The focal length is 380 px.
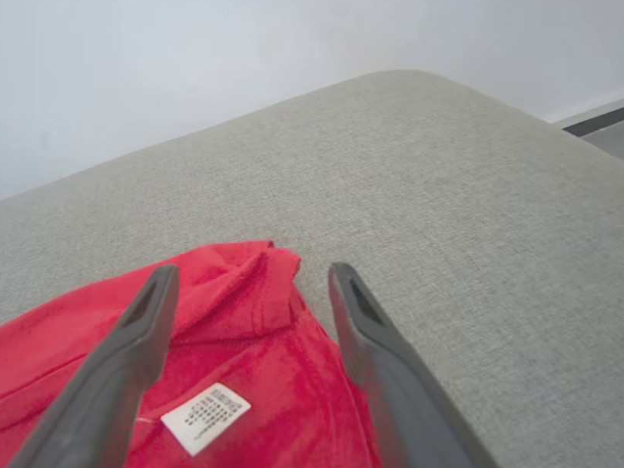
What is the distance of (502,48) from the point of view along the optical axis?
0.665 metres

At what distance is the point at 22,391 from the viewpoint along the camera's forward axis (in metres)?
0.164

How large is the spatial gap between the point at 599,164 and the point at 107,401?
1.075ft

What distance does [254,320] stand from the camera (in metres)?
0.178

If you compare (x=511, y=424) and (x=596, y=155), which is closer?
(x=511, y=424)

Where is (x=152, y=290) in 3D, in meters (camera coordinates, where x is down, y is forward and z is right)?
(0.015, 0.093, -0.041)

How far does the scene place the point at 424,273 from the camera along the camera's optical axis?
8.25 inches

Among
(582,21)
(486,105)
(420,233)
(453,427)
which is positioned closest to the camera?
(453,427)

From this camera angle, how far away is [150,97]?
0.508 m

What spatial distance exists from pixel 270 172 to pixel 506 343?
200 millimetres

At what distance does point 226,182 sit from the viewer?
0.299m

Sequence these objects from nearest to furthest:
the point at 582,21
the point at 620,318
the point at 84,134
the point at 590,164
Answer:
1. the point at 620,318
2. the point at 590,164
3. the point at 84,134
4. the point at 582,21

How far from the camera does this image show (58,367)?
0.172 meters

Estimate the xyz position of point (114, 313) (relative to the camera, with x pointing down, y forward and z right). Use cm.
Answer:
(4.5, 20.2, -11.4)

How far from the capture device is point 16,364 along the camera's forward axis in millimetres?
178

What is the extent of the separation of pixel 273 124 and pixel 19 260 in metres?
0.251

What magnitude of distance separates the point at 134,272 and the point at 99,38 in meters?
0.387

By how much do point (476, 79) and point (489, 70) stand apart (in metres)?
0.025

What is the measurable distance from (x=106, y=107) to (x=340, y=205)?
1.340ft

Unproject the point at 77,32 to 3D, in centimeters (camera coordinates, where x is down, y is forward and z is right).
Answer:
(-24.5, 43.8, -28.3)

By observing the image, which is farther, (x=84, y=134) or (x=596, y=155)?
(x=84, y=134)

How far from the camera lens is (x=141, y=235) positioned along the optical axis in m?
0.256

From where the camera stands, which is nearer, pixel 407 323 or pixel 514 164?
pixel 407 323
